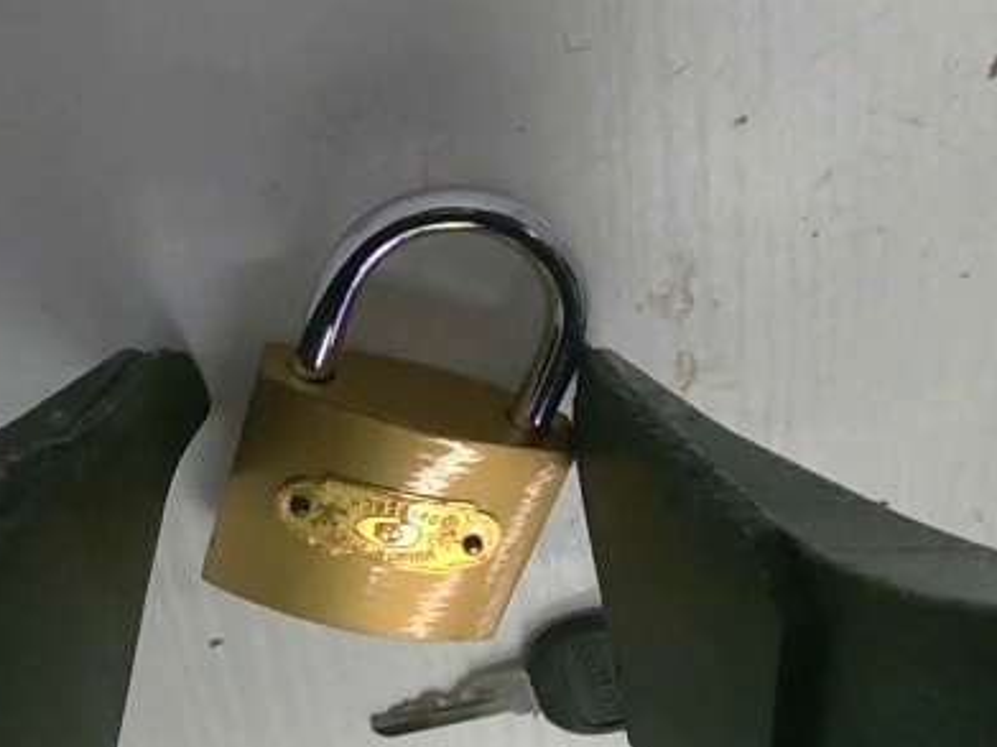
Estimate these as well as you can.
1. Estimate the distance between the fingertips and the key. No need to be exact.
3 inches
